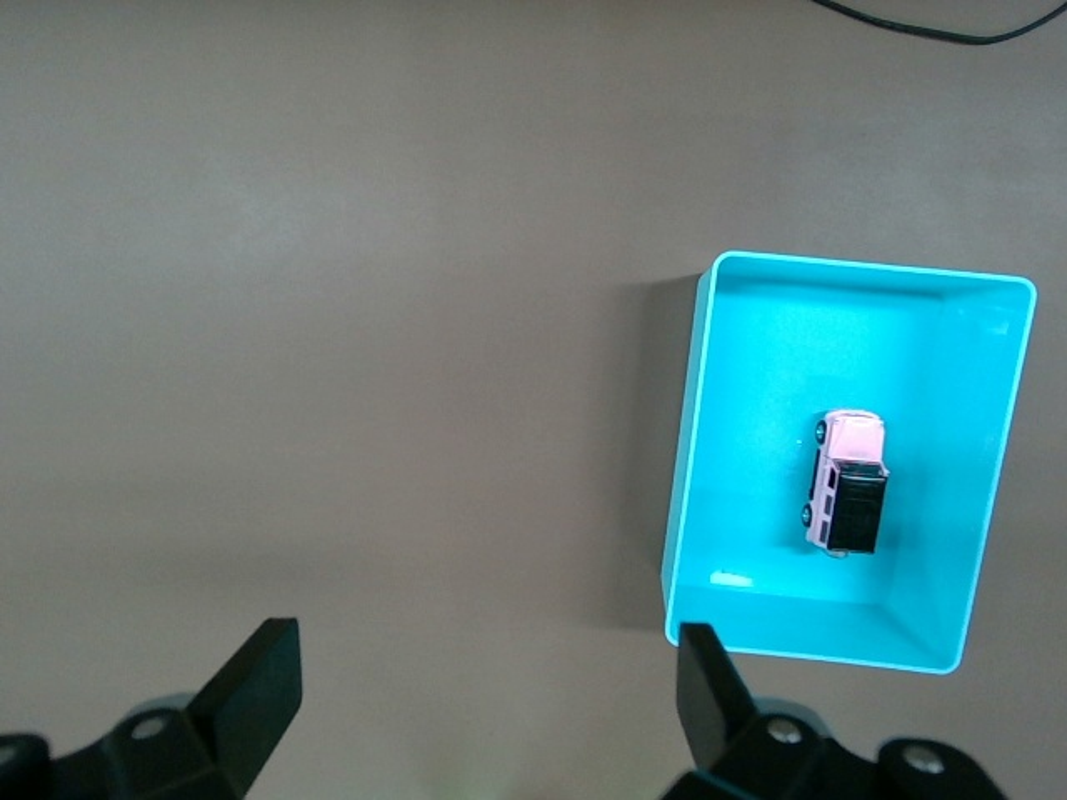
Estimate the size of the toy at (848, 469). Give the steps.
Actual span ≈ 12.6 cm
Opposite edges: (835, 556), (858, 411)
Span in the image = √((858 − 835)² + (556 − 411)²) = 147 px
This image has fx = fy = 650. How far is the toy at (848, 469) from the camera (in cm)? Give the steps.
Depth = focal length × actual span / span in the image = 650 × 12.6 / 147 = 55.7 cm
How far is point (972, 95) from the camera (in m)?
0.53
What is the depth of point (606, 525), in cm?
59.8
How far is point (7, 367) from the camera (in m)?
0.60
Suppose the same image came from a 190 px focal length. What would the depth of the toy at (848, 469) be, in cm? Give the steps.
Depth = focal length × actual span / span in the image = 190 × 12.6 / 147 = 16.3 cm
